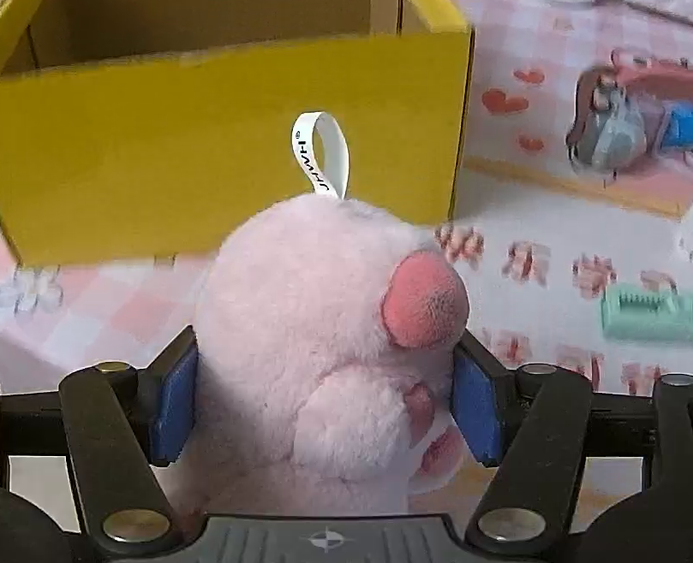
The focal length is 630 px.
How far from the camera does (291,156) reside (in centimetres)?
29.0

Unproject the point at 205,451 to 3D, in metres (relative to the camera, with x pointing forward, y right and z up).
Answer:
(0.119, -0.027, -0.033)

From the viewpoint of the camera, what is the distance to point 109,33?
16.69 inches

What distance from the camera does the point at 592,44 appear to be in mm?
487

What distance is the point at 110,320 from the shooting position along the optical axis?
0.299 meters

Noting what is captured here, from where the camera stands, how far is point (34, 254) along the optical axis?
311mm

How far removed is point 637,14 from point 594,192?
29.5cm

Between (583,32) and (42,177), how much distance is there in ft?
1.484

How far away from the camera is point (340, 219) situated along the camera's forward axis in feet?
0.403

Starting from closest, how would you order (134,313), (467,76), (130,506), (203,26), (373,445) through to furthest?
(130,506) < (373,445) < (467,76) < (134,313) < (203,26)

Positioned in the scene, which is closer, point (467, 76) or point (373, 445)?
point (373, 445)

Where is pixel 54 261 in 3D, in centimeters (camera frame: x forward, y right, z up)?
(31.6, -15.5, 0.7)

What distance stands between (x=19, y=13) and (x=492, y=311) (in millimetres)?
307

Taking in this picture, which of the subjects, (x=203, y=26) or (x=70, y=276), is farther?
(x=203, y=26)

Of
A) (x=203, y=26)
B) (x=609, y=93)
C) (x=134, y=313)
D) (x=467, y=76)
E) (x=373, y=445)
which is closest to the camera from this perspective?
(x=373, y=445)

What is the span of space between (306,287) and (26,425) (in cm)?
5.4

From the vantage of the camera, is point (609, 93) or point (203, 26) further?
point (203, 26)

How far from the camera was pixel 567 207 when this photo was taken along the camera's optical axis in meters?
0.354

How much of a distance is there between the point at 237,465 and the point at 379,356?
34 millimetres

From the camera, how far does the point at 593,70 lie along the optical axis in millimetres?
460

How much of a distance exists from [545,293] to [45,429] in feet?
0.881

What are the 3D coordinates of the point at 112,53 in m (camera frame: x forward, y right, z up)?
(0.436, -0.176, 0.168)

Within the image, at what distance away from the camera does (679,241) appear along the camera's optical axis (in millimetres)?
325
